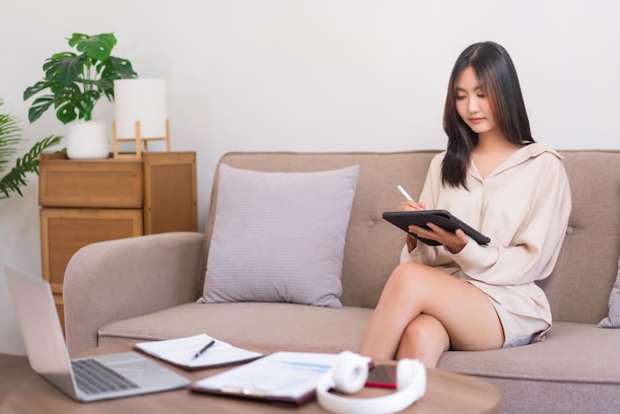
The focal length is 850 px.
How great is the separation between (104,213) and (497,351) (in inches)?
64.9

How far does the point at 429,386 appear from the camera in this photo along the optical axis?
1451 mm

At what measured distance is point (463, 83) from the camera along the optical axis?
7.77ft

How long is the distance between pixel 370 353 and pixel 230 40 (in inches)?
70.9

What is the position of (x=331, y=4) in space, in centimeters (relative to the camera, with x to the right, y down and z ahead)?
(8, -77, 321)

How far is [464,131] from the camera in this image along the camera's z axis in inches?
95.7

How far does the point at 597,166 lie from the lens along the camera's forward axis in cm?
246

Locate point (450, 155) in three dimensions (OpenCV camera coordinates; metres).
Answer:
(0.40, -0.15, 2.45)

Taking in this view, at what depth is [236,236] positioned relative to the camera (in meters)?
2.70

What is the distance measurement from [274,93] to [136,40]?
2.29 ft

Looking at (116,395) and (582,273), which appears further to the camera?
(582,273)

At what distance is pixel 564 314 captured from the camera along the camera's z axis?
2.44 m

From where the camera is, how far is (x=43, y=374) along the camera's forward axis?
1.59 metres

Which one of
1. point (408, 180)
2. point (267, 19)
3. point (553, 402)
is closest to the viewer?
point (553, 402)

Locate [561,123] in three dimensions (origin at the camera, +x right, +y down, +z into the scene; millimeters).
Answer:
(842, -280, 2833)

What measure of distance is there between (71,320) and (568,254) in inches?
57.1

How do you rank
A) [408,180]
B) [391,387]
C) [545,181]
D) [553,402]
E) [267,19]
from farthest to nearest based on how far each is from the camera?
1. [267,19]
2. [408,180]
3. [545,181]
4. [553,402]
5. [391,387]

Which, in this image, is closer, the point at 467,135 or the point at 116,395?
the point at 116,395

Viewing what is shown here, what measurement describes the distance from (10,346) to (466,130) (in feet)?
8.60

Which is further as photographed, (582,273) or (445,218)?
(582,273)

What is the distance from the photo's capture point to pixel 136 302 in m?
2.59

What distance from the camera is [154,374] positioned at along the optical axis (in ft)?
5.15

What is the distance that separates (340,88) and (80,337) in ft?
4.51
